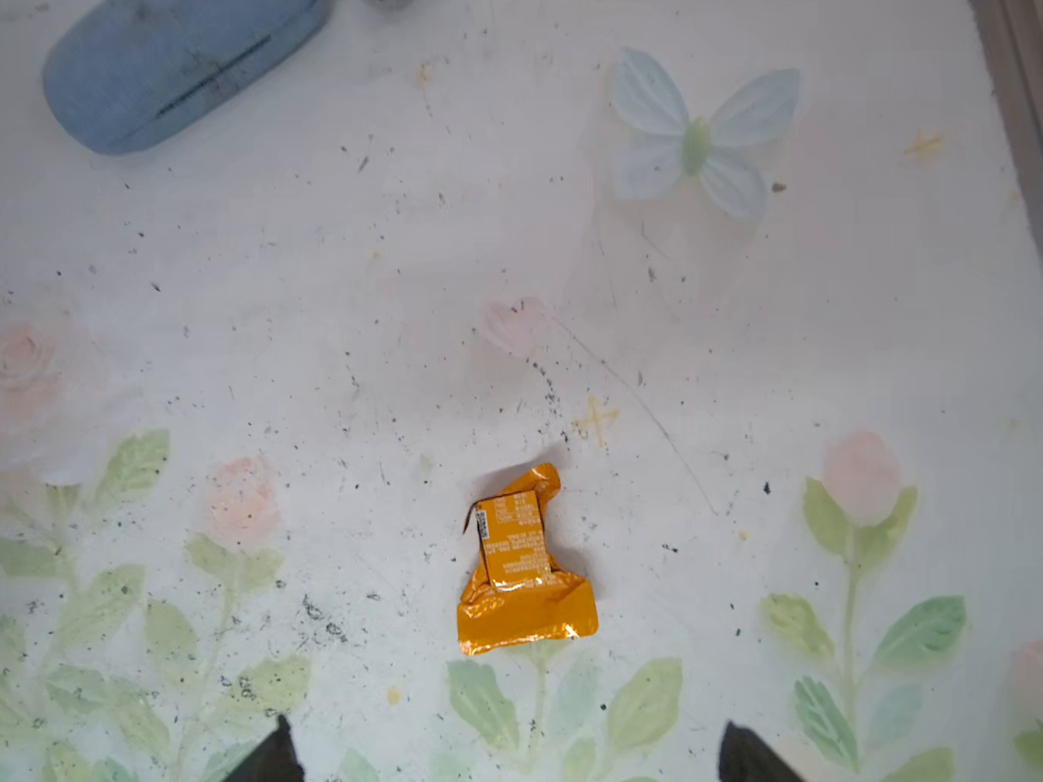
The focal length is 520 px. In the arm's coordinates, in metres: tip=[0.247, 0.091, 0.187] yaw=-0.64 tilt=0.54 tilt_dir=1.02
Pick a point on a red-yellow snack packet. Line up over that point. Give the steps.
Red-yellow snack packet: pixel (526, 602)
Where the gripper would land: (522, 597)
Offset right in the image ≈ 0.002 m
Offset up in the image ≈ -0.002 m
Image right, in the arm's axes = (cos(yaw), sin(yaw)) = (cos(-0.64), sin(-0.64)) = (0.802, -0.597)
Image up, in the arm's axes = (-sin(yaw), cos(yaw)) = (0.597, 0.802)
Move = offset right · image right + offset up · image up = 0.002 · (0.802, -0.597) + (-0.002) · (0.597, 0.802) = (0.000, -0.003) m
Target = tip + move = (0.247, 0.091) + (0.000, -0.003) = (0.247, 0.088) m
Length of the move = √(0.000² + (-0.003)²) = 0.003 m
Lined up before moving (within 0.02 m)? 0.003 < 0.02, so yes
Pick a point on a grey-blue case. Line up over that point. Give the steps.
Grey-blue case: pixel (178, 40)
Where the gripper would land: (522, 597)
Offset right in the image ≈ -0.172 m
Offset up in the image ≈ 0.267 m
Image right, in the arm's axes = (cos(yaw), sin(yaw)) = (cos(-0.64), sin(-0.64)) = (0.802, -0.597)
Image up, in the arm's axes = (-sin(yaw), cos(yaw)) = (0.597, 0.802)
Move = offset right · image right + offset up · image up = -0.172 · (0.802, -0.597) + 0.267 · (0.597, 0.802) = (0.021, 0.317) m
Target = tip + move = (0.247, 0.091) + (0.021, 0.317) = (0.268, 0.408) m
Length of the move = √(0.021² + 0.317²) = 0.318 m
Lined up before moving (within 0.02 m)? 0.318 ≥ 0.02, so no
